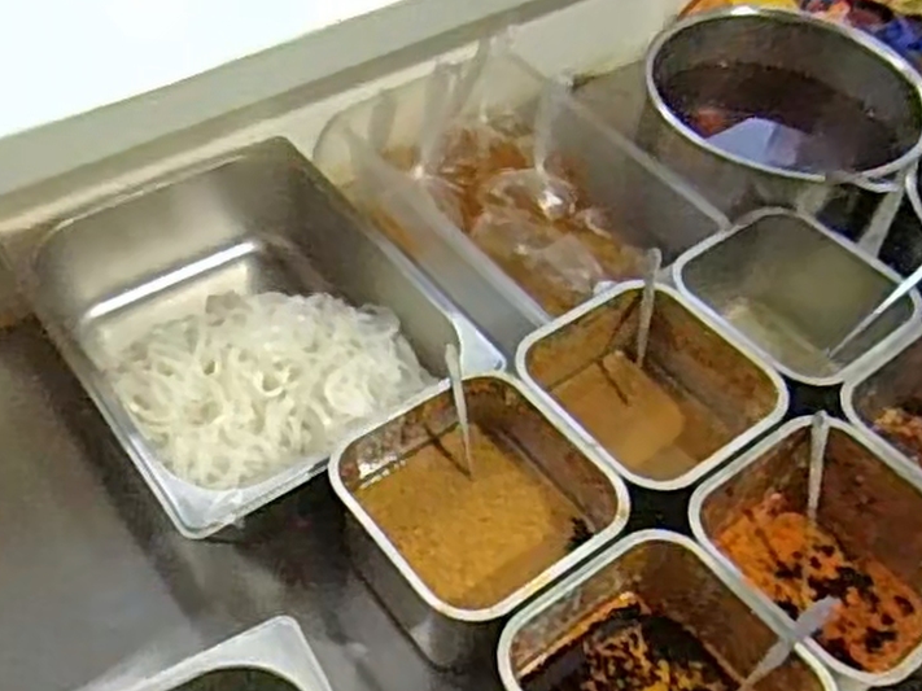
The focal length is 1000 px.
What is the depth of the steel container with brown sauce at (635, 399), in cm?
75.5
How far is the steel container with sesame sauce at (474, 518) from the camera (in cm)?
67.4
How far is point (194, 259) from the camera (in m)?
0.75
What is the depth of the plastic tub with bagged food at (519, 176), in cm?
91.0
